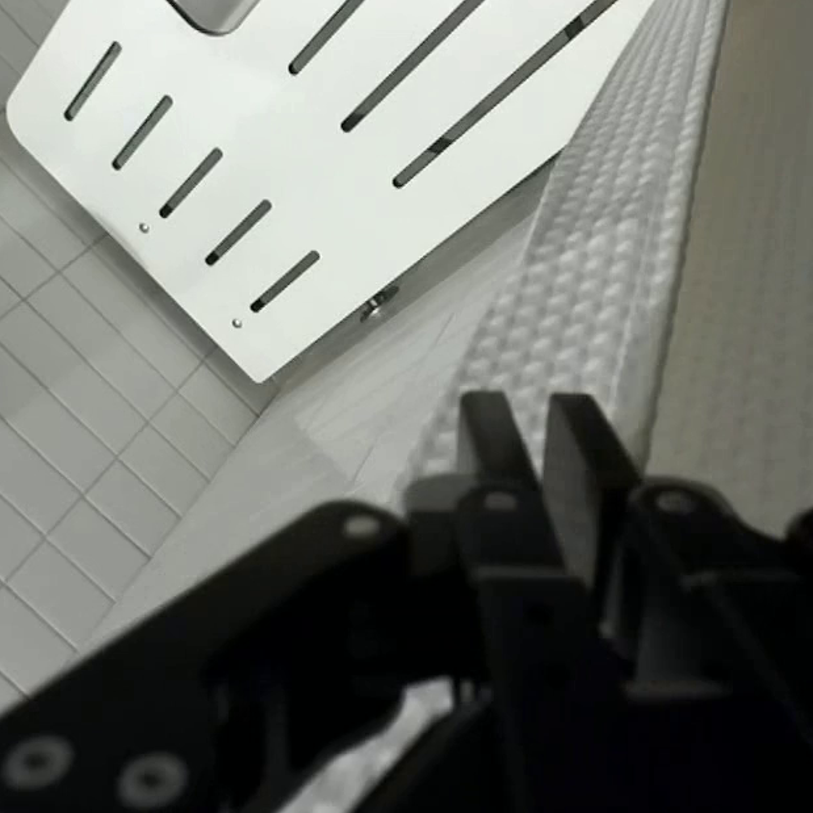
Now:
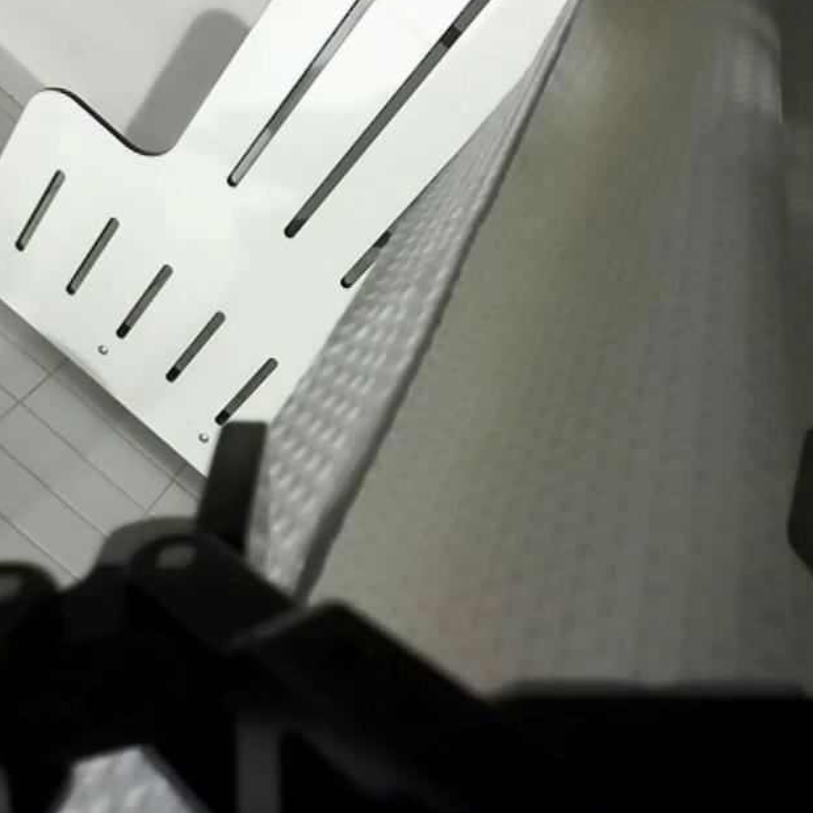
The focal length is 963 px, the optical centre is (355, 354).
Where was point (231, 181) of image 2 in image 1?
[292, 69]
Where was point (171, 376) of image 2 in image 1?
[210, 260]
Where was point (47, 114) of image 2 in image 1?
out of view
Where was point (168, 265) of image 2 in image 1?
[218, 149]
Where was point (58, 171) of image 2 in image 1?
[114, 43]
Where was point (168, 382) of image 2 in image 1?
[207, 266]
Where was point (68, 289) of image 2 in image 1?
[114, 164]
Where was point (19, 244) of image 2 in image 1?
[67, 114]
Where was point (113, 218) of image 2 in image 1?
[167, 96]
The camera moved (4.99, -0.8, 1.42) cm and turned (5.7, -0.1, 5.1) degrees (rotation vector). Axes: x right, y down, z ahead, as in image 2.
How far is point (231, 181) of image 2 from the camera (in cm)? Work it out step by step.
Same point in image 1: (292, 69)
Lens distortion: small
Without the rotation = (292, 69) rotated by (-5.7, 0.1, -5.1) degrees = (275, 177)
Shift in x = 275 - 231 = 44 px
Pixels from centre = 275 - 355 = -80 px
Depth = (focal length * move right - pixels from centre * move ahead) / shift = (963 * 4.99 - (-80) * 1.42) / 44 = (4805.37 - (-113.6)) / 44 = 4918.97 / 44 = 111.8 cm
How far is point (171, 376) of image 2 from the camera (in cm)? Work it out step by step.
Same point in image 1: (210, 260)
Lens distortion: small
Without the rotation = (210, 260) rotated by (-5.7, 0.1, -5.1) degrees = (209, 369)
Shift in x = 209 - 171 = 38 px
Pixels from centre = 209 - 355 = -146 px
Depth = (focal length * move right - pixels from centre * move ahead) / shift = (963 * 4.99 - (-146) * 1.42) / 38 = (4805.37 - (-207.32)) / 38 = 5012.69 / 38 = 131.9 cm
